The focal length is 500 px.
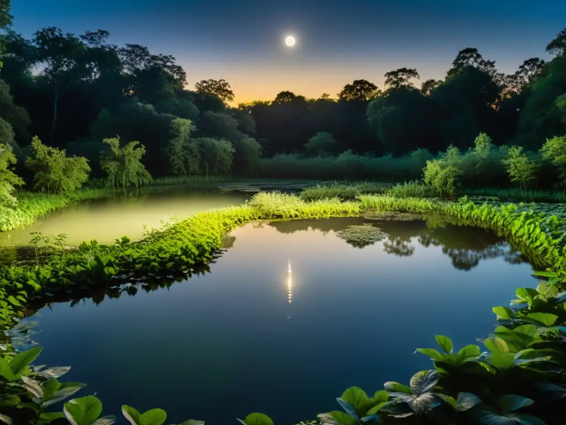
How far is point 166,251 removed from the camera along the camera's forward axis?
25.7ft

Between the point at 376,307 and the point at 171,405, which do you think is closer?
the point at 171,405

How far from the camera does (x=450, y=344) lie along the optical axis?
2602mm

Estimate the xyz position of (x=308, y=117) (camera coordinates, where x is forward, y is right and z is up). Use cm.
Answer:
(4663, 240, 895)

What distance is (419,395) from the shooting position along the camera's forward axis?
2315 mm

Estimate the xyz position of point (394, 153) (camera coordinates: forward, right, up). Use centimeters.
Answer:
(3910, 883, 466)

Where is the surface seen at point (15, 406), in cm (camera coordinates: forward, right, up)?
(245, -132, -96)

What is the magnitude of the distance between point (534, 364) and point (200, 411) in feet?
7.64

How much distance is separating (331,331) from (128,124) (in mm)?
28693

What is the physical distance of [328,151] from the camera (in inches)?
1670

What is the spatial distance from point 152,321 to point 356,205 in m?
10.6

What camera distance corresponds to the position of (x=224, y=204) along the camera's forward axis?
1816cm

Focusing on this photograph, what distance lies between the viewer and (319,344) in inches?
195

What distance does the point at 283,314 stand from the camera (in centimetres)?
586

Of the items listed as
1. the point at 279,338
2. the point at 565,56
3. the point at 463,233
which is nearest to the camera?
the point at 279,338

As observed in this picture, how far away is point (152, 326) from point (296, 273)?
9.53 feet

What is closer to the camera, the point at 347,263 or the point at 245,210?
the point at 347,263

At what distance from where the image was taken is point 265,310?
19.7 ft

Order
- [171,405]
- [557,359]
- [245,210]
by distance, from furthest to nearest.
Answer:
1. [245,210]
2. [171,405]
3. [557,359]

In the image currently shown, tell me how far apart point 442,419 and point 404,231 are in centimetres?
978

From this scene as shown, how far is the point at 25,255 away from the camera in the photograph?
28.9ft

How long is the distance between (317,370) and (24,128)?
28.6 metres

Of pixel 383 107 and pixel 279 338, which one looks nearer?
pixel 279 338
